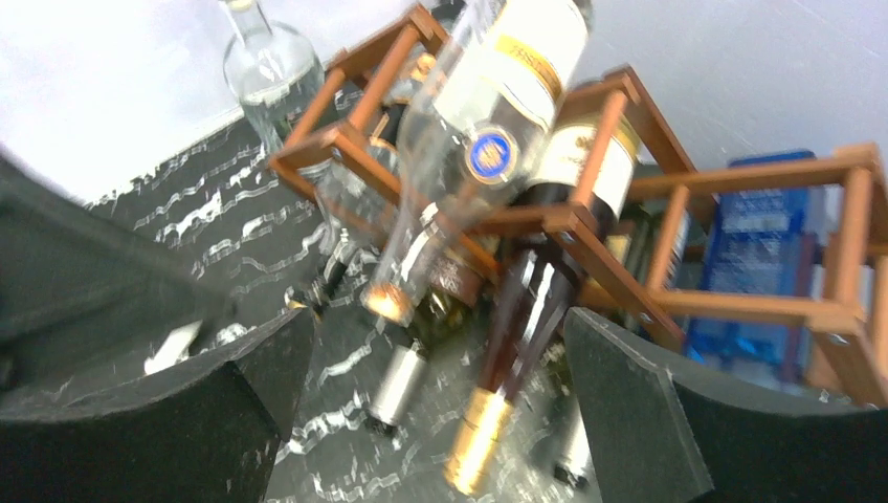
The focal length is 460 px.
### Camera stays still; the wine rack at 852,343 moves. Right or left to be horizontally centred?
Left

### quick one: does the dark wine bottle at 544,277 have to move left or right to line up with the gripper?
Left

